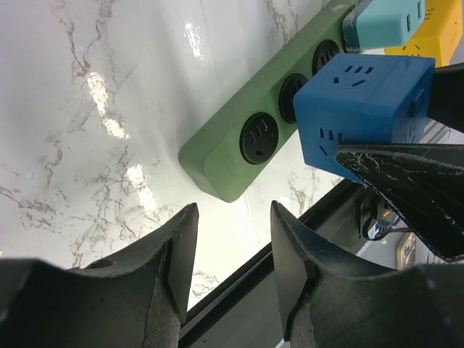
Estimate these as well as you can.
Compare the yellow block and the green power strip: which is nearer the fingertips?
green power strip
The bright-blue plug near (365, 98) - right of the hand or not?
yes
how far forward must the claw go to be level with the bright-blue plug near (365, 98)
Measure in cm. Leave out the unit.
4.4
